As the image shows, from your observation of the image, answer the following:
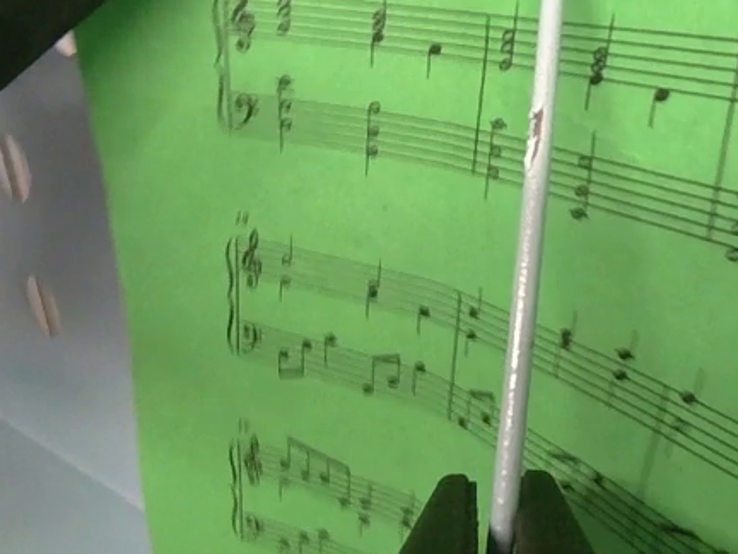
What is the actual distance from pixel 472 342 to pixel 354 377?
0.027 m

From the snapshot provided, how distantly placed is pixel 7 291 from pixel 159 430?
10.7cm

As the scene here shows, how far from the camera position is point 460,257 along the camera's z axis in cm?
11.0

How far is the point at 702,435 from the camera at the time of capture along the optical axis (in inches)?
3.43

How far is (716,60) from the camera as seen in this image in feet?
0.251

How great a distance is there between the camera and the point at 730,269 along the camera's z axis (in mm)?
80

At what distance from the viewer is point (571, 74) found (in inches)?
3.52

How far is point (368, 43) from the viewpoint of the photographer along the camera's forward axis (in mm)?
110

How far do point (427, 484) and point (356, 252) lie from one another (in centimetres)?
4.3

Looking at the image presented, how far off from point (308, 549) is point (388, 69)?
9.7cm

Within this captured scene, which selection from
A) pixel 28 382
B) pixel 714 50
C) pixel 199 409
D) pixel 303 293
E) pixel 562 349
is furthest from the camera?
pixel 28 382

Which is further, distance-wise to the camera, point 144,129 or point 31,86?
point 31,86

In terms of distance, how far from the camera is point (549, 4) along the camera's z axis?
3.45 inches

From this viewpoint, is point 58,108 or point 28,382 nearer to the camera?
point 58,108

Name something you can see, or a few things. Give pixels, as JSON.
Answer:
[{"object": "thin white wire page holder", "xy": [532, 185]}]

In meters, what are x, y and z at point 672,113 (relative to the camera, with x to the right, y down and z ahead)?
(0.036, -0.019, 0.081)

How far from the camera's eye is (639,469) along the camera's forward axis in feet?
0.311

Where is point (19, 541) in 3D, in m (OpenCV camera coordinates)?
(-0.099, 0.076, 0.233)
